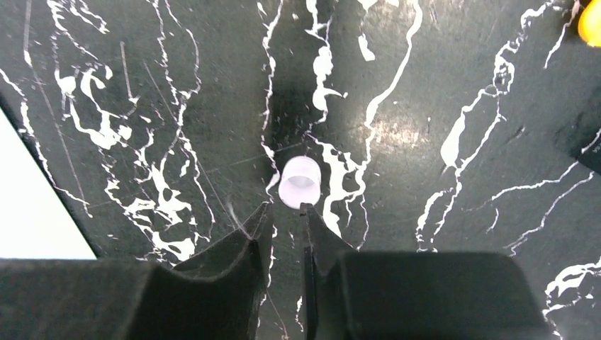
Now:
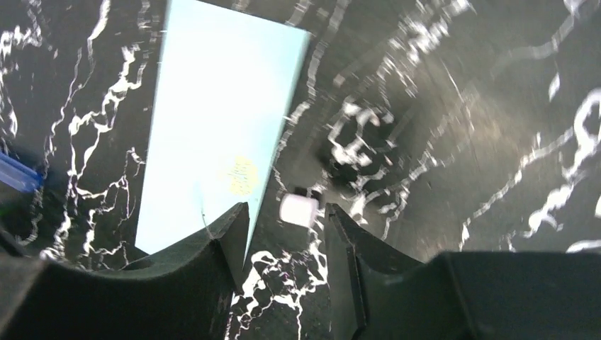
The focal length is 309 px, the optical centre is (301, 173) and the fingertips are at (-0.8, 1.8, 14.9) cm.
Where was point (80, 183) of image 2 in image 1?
out of view
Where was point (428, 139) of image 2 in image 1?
[160, 72]
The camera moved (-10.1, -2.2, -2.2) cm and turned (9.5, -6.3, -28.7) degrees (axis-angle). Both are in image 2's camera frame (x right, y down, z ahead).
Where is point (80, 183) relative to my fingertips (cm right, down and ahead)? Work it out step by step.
Same point in image 1: out of view, so can't triangulate
Depth ≈ 29.8 cm
Right of the camera ≈ -21.6 cm
Down from the camera ≈ 1.0 cm
From the fingertips = (right, down, depth) − fingertips = (-21.6, 1.0, 29.8) − (-0.8, 1.8, 14.9) = (-20.8, -0.8, 14.9) cm
If I closed now, would that point be between the fingertips? no
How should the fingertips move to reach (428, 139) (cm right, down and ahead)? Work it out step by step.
Same point in image 1: (160, 72)
Lens distortion: small
Corrected for the turn = (160, 72) rotated by (-9.5, 6.3, 28.7) degrees = (251, 85)
Disparity in x = 251 − 428 = -177 px
Pixels from centre = 251 − 301 = -50 px
Depth = (focal length × move right − pixels from centre × move ahead) / disparity = (309 × (-10.1) − (-50) × (-2.2)) / (-177) = (-3120.9 − 110) / (-177) = -3230.9 / (-177) = 18.3 cm
Right of the camera = (x − centre x) × depth / focal length = (428 − 301) × 18.3 / 309 = 7.5 cm
Down from the camera = (y − centre y) × depth / focal length = (139 − 173) × 18.3 / 309 = -2.0 cm
From the fingertips = (right, down, depth) − fingertips = (7.5, -2.0, 18.3) − (-0.8, 1.8, 14.9) = (8.3, -3.8, 3.4) cm
If I closed now, would that point be between the fingertips? no
